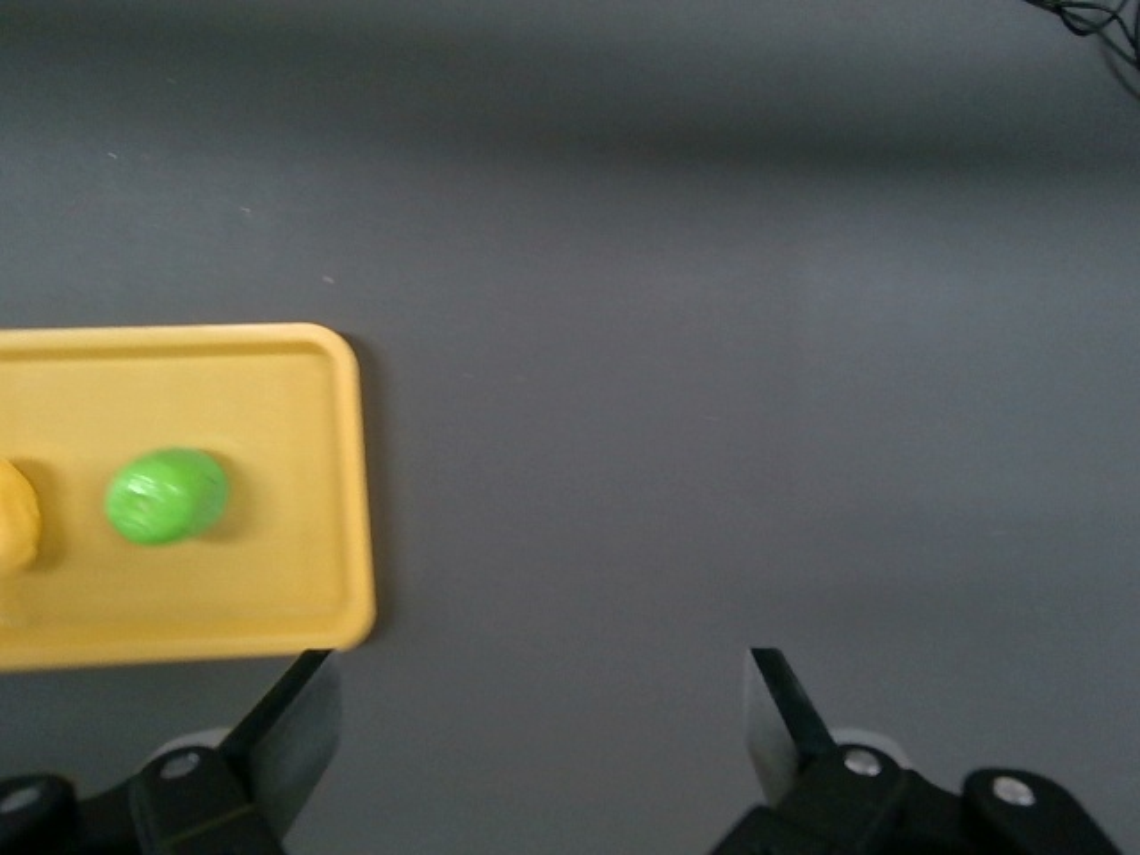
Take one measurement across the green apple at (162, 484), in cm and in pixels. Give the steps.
Real size ≈ 7.1 cm
Opposite edges: (152, 452), (181, 540)
Size in the image = sqrt((181 - 152)^2 + (540 - 452)^2) = 93 px
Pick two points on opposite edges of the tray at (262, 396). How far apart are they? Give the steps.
Real size ≈ 26.8 cm
Opposite edges: (179, 328), (188, 657)
Size in the image = sqrt((188 - 179)^2 + (657 - 328)^2) = 329 px
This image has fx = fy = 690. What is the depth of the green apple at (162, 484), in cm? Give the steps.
Distance from the camera = focal length * real size / size in the image = 690 * 7.1 / 93 = 52.7 cm
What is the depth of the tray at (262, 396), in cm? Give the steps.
Distance from the camera = focal length * real size / size in the image = 690 * 26.8 / 329 = 56.2 cm
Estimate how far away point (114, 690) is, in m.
0.578
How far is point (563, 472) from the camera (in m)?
0.587
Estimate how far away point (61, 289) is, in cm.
53.8
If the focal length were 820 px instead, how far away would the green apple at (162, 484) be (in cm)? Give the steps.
Distance from the camera = focal length * real size / size in the image = 820 * 7.1 / 93 = 62.6 cm
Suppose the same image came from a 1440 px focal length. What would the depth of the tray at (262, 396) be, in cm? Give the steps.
Distance from the camera = focal length * real size / size in the image = 1440 * 26.8 / 329 = 117.3 cm
